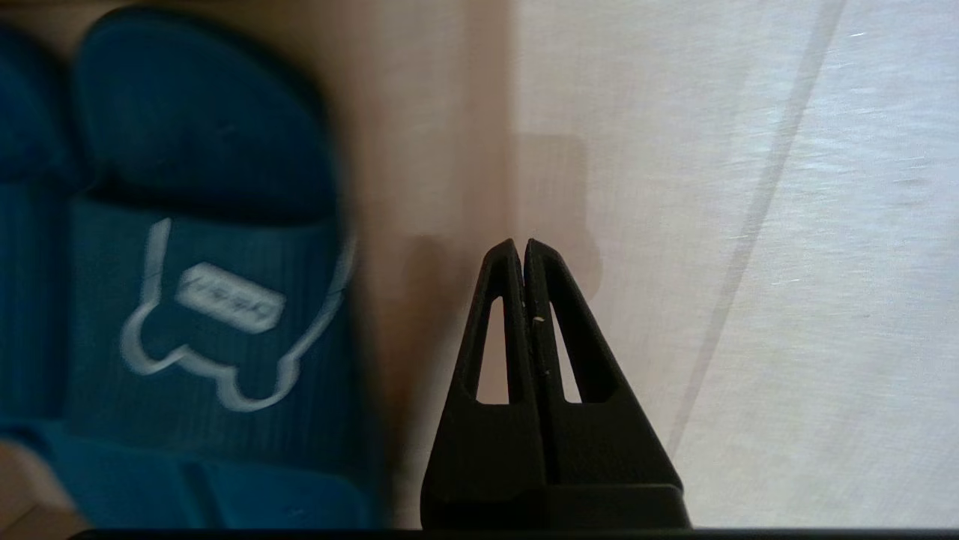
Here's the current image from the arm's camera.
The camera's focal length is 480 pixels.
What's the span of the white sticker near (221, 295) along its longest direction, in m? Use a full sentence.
The overall length of the white sticker near (221, 295) works out to 0.04 metres.
